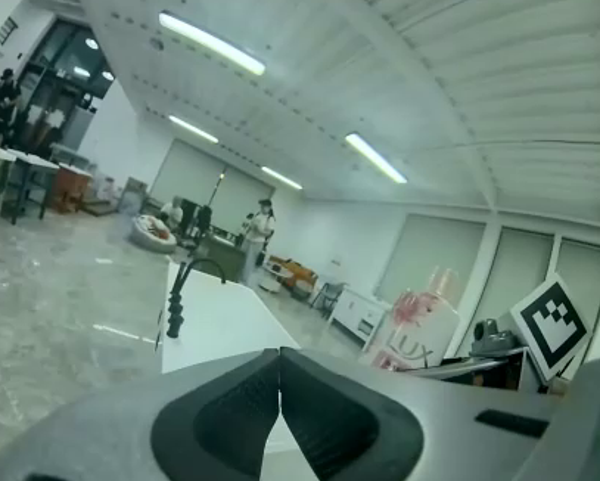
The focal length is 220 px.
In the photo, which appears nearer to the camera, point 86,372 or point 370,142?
point 86,372

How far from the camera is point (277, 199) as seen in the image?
6359mm

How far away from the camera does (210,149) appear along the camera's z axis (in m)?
5.543

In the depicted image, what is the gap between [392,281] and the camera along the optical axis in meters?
4.068

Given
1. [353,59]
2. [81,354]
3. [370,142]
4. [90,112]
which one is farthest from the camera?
[90,112]

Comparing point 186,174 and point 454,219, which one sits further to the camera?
point 186,174

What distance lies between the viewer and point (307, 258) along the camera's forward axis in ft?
19.368

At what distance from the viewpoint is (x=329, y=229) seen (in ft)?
18.879

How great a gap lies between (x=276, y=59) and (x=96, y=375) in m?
3.212

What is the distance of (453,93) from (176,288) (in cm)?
267.4

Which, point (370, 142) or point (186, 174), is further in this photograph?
point (186, 174)

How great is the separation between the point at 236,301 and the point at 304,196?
5430 millimetres

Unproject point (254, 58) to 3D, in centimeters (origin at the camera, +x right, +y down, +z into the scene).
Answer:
(-39.8, -178.9, 179.4)

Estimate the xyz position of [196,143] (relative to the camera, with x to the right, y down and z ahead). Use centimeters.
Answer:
(-277.1, -267.6, 541.0)

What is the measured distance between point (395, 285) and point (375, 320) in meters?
0.931

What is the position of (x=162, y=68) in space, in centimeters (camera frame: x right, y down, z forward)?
(-220.3, -291.7, 275.2)

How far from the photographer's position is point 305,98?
2670mm

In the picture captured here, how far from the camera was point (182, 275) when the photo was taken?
106.7 cm

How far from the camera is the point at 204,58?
235.8 centimetres

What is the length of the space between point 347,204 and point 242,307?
472.0 cm

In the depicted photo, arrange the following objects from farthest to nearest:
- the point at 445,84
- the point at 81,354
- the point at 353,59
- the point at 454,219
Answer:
1. the point at 454,219
2. the point at 353,59
3. the point at 445,84
4. the point at 81,354

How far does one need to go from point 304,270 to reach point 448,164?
12.317 ft

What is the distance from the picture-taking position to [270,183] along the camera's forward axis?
21.033 feet
